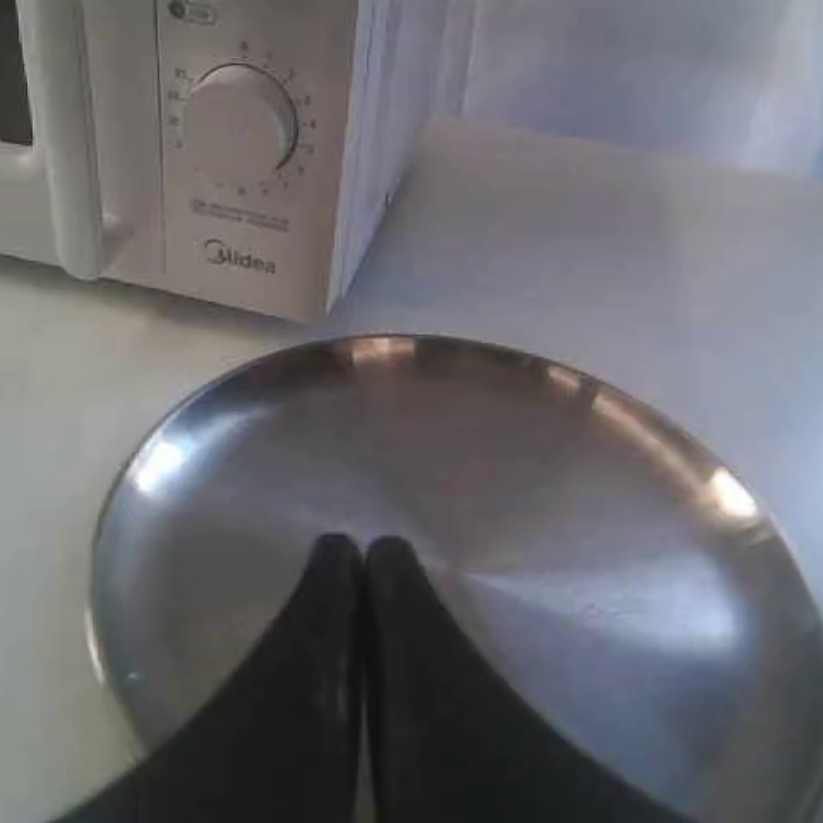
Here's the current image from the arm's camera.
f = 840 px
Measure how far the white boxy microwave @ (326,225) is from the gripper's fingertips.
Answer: About 284 millimetres.
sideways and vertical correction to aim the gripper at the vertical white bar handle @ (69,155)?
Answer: 123 millimetres to the left, then 35 millimetres up.
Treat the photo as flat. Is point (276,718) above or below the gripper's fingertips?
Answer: Below.
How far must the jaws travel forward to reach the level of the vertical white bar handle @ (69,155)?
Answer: About 281 millimetres.
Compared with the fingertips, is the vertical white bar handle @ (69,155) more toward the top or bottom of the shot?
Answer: Top.
